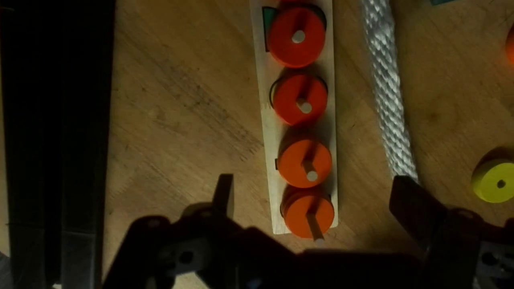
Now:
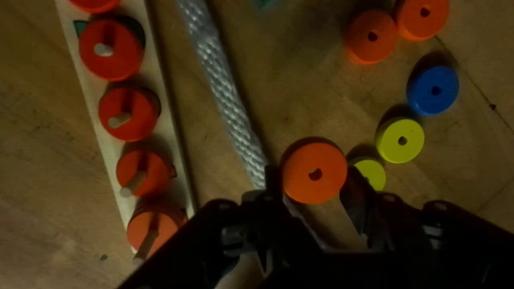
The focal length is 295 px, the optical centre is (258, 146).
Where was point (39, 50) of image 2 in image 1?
[216, 28]
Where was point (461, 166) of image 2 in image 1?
out of view
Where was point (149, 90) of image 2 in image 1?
[319, 76]
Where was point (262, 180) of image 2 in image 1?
[405, 172]
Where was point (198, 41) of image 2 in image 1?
[375, 32]
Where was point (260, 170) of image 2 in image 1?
[407, 163]
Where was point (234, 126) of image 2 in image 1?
[391, 118]
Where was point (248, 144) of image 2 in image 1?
[400, 137]
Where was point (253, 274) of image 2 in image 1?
hidden
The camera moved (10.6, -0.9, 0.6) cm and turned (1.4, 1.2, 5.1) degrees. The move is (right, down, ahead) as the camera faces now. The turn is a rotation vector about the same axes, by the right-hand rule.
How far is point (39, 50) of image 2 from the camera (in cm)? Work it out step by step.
In image 1: (216, 28)
Lens distortion: small
With the camera's turn undone = (216, 28) rotated by (-1.4, -1.2, -5.1) degrees = (200, 40)
Disparity in x = 200 - 39 = 161 px
Pixels from centre = 200 - 258 = -58 px
Depth = (focal length * move right - pixels from centre * move ahead) / disparity = (295 * 10.6 - (-58) * 0.6) / 161 = (3127 - (-34.8)) / 161 = 3161.8 / 161 = 19.6 cm
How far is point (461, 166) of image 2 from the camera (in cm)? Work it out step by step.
In image 1: out of view, so can't triangulate
Depth ≈ 24.5 cm
